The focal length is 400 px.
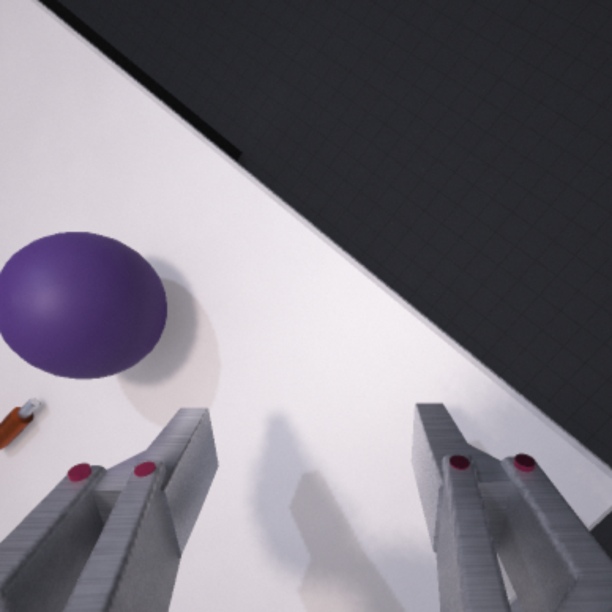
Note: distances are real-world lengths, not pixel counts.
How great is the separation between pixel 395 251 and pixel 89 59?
2.118ft

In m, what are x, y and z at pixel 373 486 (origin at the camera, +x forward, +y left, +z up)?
(0.145, -0.026, -0.068)

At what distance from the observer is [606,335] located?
638 millimetres

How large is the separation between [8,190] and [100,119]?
6.8cm

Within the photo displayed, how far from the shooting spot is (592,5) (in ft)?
2.293

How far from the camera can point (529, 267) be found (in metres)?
0.698

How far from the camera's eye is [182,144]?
19.3cm

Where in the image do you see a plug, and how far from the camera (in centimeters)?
(11, 426), 21.0 centimeters

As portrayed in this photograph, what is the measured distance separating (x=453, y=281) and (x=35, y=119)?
2.191ft

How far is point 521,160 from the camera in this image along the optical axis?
0.721 m

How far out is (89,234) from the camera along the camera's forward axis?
161mm

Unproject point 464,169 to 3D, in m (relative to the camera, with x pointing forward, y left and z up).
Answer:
(0.760, -0.304, 0.254)

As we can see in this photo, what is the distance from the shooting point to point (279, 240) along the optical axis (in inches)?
6.68

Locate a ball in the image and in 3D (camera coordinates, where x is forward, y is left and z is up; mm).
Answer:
[79, 305], at (142, 73, -1)

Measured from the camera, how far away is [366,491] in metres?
0.146
